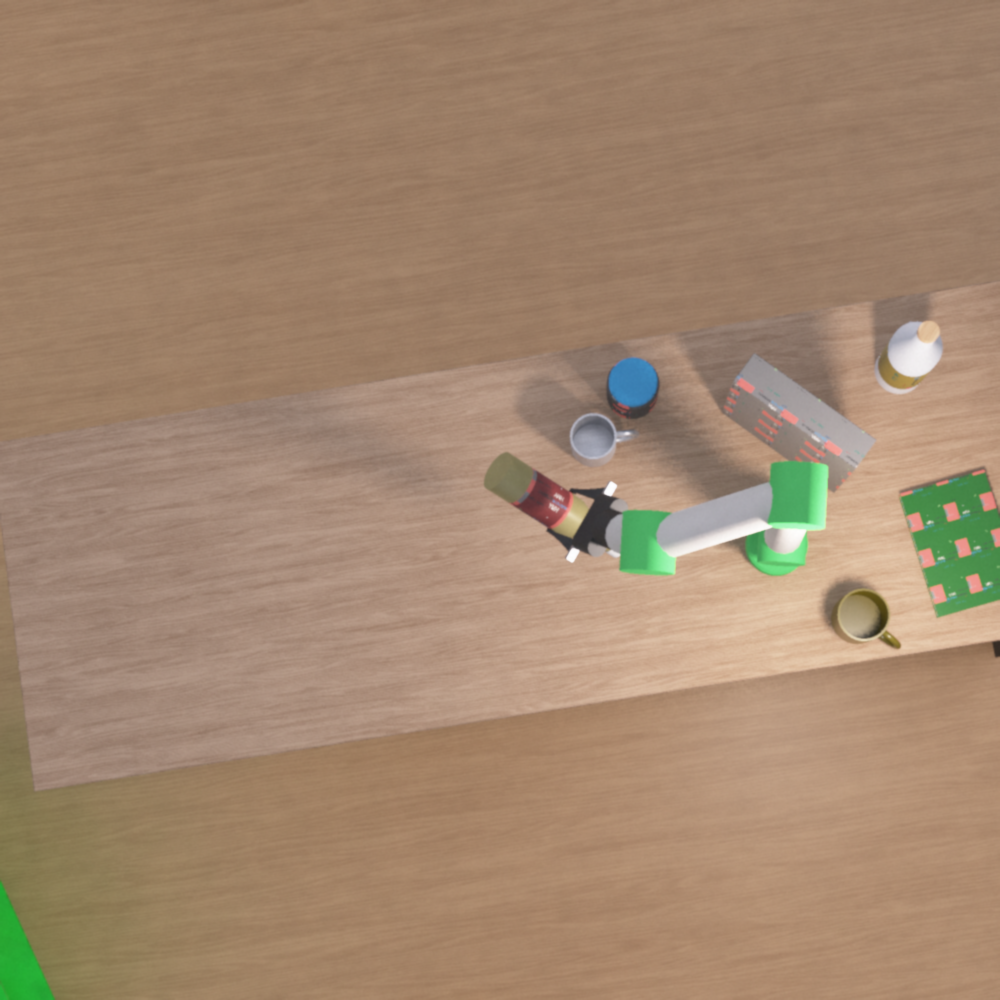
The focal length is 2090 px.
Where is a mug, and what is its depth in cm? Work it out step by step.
Pixel: (863, 618)
Edge pixels: (864, 642), (871, 590)
Span in pixels = √((871 - 864)² + (642 - 590)²) = 52 px
Physical span ≈ 8.2 cm
Distance from the camera = focal length · physical span / span in pixels = 2090 · 8.2 / 52 = 329.6 cm
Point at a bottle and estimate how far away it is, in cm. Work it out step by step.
Pixel: (909, 356)
Edge pixels: (891, 340), (929, 371)
Span in pixels = √((929 - 891)² + (371 - 340)²) = 49 px
Physical span ≈ 7.2 cm
Distance from the camera = focal length · physical span / span in pixels = 2090 · 7.2 / 49 = 307.1 cm
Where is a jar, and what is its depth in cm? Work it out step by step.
Pixel: (632, 388)
Edge pixels: (630, 418), (635, 358)
Span in pixels = √((635 - 630)² + (418 - 358)²) = 60 px
Physical span ≈ 9.8 cm
Distance from the camera = focal length · physical span / span in pixels = 2090 · 9.8 / 60 = 341.4 cm
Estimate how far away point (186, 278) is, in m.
4.250
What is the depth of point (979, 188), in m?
4.197
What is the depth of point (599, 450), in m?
3.279
